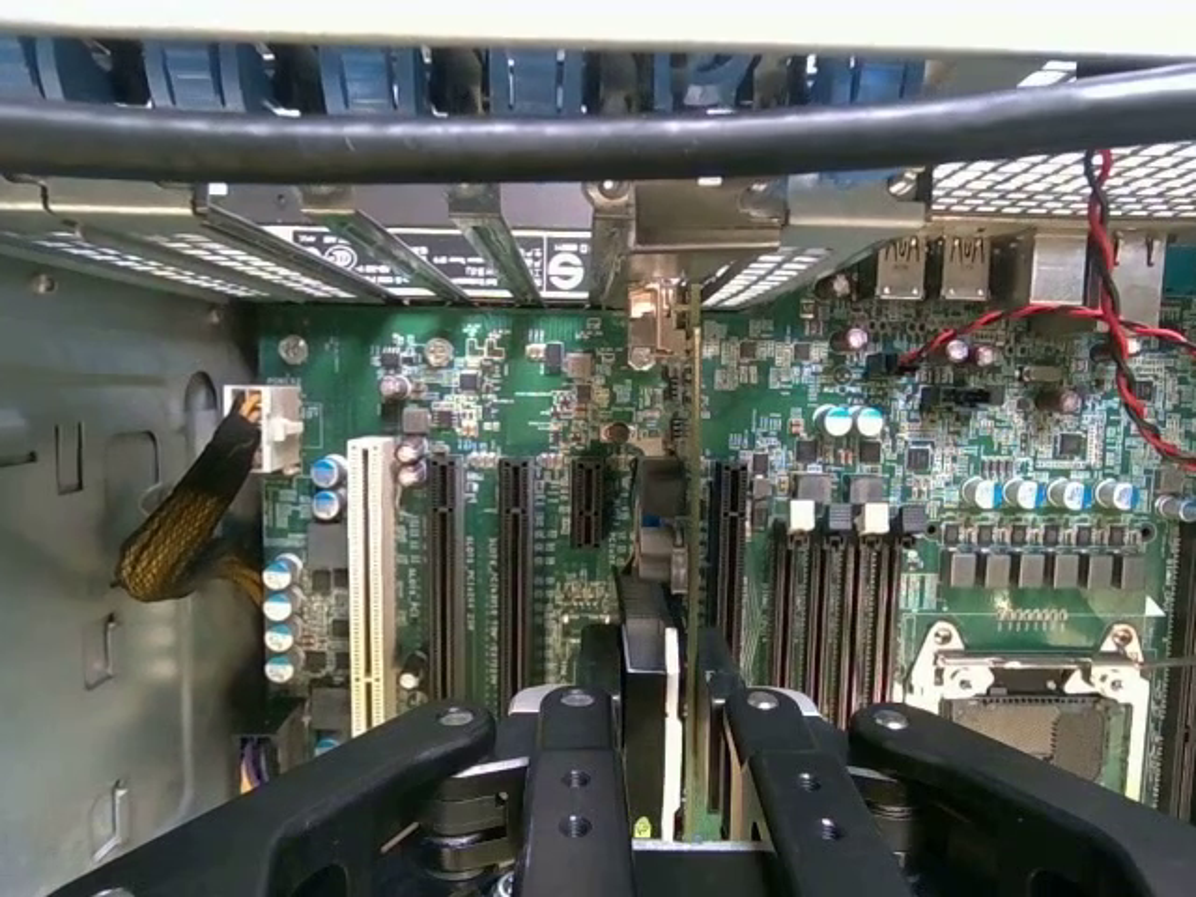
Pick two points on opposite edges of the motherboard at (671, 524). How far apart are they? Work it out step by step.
Physical size ≈ 27.5 cm
Edges: (264, 497), (1181, 559)
Apparent size = √((1181 - 264)² + (559 - 497)²) = 919 px
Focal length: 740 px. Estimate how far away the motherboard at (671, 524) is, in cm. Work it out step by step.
Distance from the camera = focal length × physical size / apparent size = 740 × 27.5 / 919 = 22.1 cm
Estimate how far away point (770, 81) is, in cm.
9.3
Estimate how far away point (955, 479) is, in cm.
21.7
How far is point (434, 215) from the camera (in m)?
0.11
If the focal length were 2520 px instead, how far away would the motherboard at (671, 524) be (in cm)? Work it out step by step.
Distance from the camera = focal length × physical size / apparent size = 2520 × 27.5 / 919 = 75.4 cm
